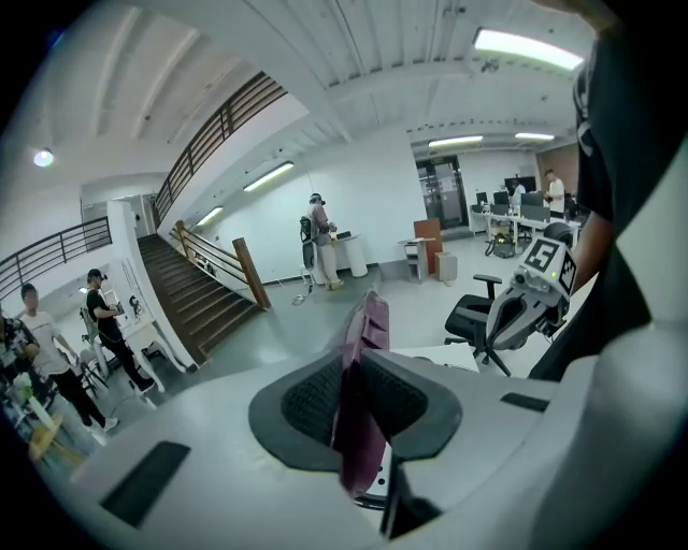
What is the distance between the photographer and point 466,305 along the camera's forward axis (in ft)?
3.799

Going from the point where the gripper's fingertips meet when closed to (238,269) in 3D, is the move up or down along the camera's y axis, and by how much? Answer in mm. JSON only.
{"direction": "up", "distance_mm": 122}

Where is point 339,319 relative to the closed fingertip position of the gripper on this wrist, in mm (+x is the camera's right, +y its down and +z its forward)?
(-111, 491, 1737)

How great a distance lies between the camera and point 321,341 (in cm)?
156.2

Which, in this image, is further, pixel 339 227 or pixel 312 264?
pixel 339 227

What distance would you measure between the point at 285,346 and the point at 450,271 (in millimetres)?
2551

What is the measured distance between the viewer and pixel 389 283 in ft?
9.658

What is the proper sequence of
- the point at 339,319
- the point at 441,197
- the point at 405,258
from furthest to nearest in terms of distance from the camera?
the point at 441,197, the point at 405,258, the point at 339,319

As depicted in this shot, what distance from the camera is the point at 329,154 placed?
8.584 ft

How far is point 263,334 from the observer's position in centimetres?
188.1

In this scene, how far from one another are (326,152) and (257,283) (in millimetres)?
2683

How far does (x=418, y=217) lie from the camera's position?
106.08 inches

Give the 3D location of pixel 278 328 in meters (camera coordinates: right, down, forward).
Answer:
(-0.898, 0.720, 1.959)

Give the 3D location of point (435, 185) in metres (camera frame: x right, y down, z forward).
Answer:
(2.794, -2.801, 4.428)

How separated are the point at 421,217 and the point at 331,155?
6.636 ft

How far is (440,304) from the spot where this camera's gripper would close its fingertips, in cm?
220.7

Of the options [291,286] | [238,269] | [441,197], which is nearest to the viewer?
[238,269]

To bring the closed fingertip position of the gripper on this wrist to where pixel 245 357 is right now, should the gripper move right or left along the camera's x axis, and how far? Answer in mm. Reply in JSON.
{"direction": "left", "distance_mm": 1154}

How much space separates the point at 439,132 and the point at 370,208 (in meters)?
2.439

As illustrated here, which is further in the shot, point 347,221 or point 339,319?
point 347,221

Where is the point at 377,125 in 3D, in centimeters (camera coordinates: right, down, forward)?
(52.1, -259.4, 222.7)

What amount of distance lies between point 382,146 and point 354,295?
2592 mm

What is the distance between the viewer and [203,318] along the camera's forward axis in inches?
77.72

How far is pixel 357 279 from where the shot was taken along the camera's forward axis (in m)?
2.847

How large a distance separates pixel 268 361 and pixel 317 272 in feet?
5.880

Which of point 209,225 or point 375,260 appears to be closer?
point 375,260

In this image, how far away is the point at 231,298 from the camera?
8.286ft
